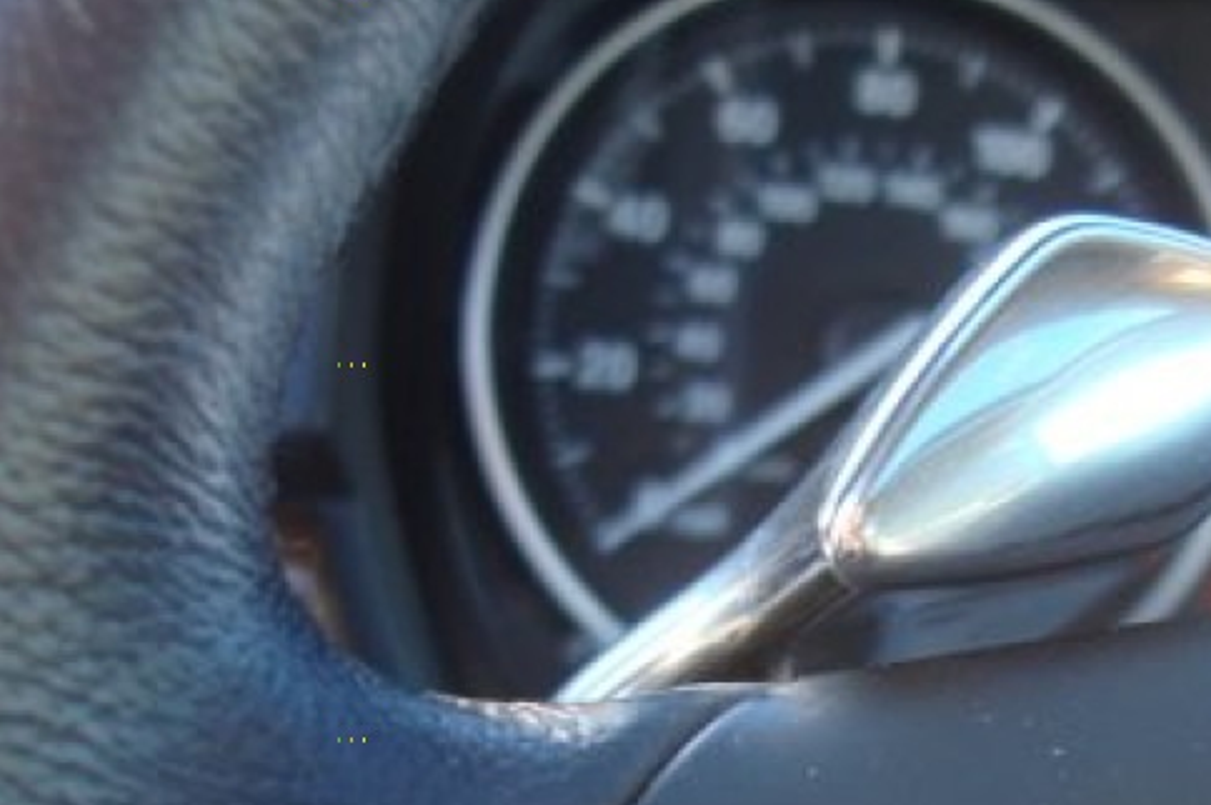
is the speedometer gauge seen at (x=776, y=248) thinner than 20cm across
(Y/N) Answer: Y.
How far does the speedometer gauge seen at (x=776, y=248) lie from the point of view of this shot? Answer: About 55.0cm.
